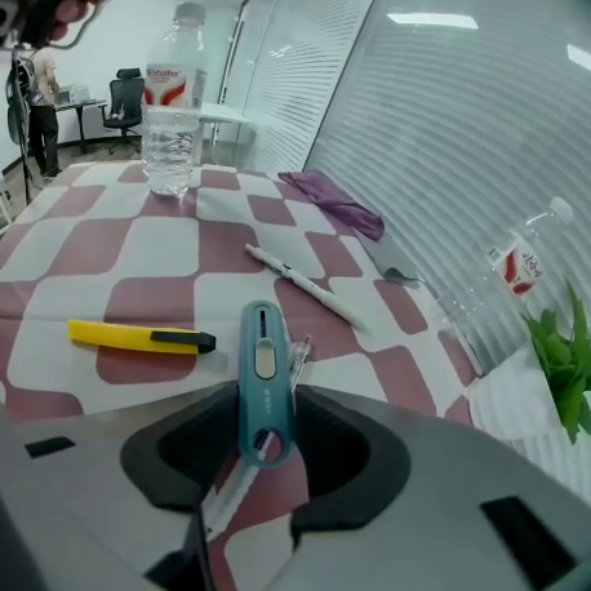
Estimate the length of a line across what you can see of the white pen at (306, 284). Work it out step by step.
True size: about 14.3 cm
Edge pixels: (248, 244), (367, 326)
Apparent size = sqrt((367 - 248)^2 + (326 - 244)^2) = 145 px
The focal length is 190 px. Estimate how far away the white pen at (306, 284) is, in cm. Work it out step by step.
Distance = focal length * true size / apparent size = 190 * 14.3 / 145 = 18.7 cm
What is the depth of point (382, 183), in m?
0.375
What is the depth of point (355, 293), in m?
0.209
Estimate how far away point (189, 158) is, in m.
0.203
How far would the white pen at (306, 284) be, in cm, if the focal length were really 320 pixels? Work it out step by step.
Distance = focal length * true size / apparent size = 320 * 14.3 / 145 = 31.6 cm
